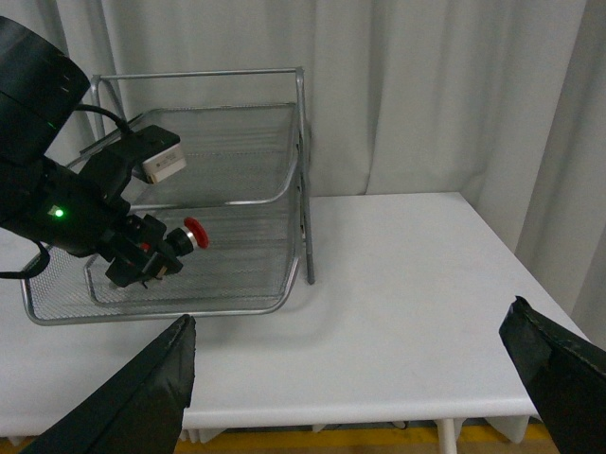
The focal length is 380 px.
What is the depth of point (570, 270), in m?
0.74
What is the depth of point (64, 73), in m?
0.23
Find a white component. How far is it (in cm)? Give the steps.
Location: (167, 163)
Edges: (146, 174), (183, 154)
Size in pixels = sqrt((183 - 146)^2 + (174 - 154)^2) = 42 px
True size: about 3.5 cm
Depth = focal length * true size / size in pixels = 380 * 3.5 / 42 = 31.7 cm
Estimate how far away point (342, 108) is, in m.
0.66
